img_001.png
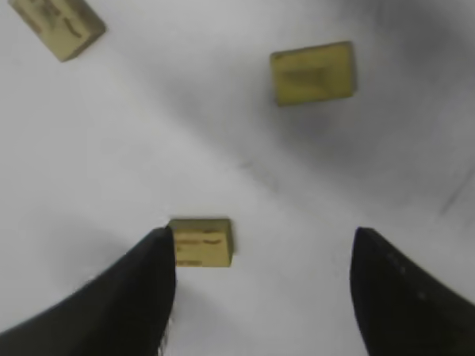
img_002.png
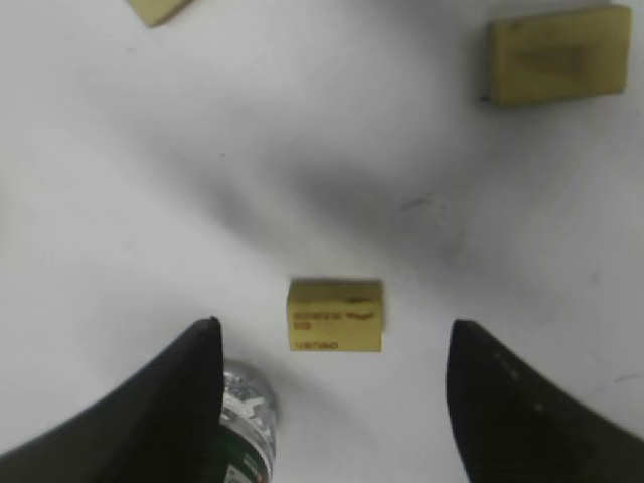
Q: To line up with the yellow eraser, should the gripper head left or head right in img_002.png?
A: right
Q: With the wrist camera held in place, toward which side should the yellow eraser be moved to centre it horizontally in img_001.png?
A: right
